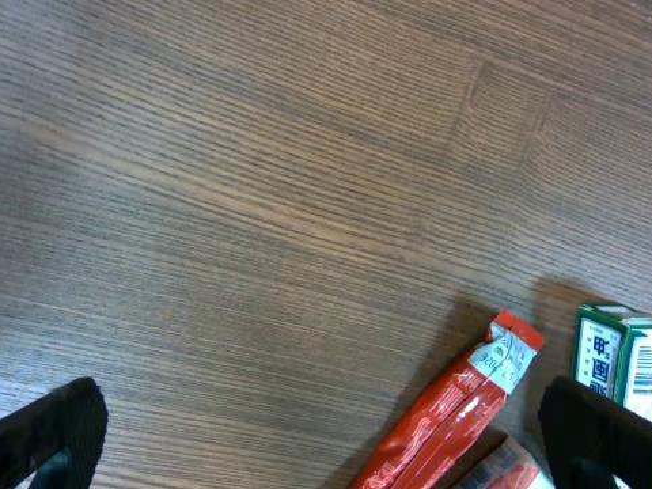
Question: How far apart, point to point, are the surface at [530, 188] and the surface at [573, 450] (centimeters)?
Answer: Estimated: 14.4 cm.

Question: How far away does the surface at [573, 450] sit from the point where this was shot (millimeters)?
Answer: Approximately 84 mm.

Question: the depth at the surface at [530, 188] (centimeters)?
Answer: Around 20.3 cm.

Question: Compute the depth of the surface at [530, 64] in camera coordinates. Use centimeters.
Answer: The surface at [530, 64] sits about 19.5 cm away.

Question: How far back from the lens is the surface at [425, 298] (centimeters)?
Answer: 20.2 cm or so.

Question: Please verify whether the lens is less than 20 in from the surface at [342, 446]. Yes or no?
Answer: yes

